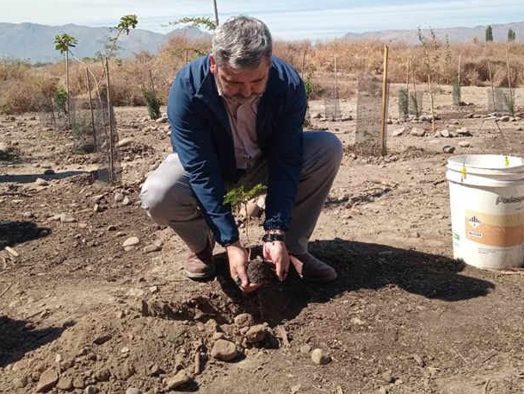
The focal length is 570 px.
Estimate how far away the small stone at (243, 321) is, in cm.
244.1
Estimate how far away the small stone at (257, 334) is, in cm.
229.5
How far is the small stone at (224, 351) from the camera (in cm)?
221.5
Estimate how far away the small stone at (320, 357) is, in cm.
219.3
